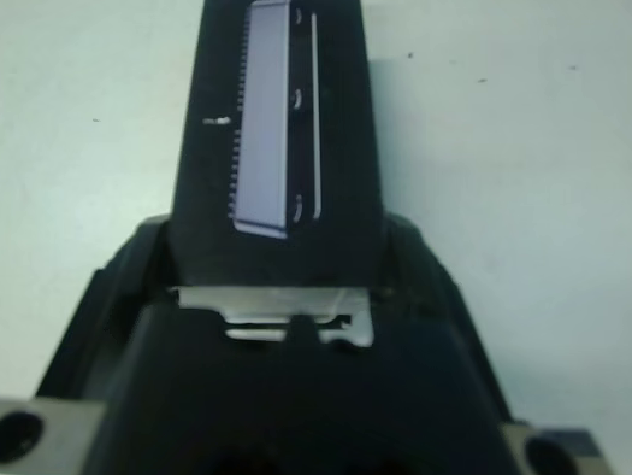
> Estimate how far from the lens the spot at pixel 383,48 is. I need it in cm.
16.3 cm
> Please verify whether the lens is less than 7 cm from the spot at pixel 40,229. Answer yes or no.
No
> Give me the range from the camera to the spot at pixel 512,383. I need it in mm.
138 mm
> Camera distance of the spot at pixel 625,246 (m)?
0.146 m
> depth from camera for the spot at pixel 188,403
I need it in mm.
44 mm
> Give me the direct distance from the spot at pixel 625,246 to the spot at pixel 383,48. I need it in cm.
12.3 cm
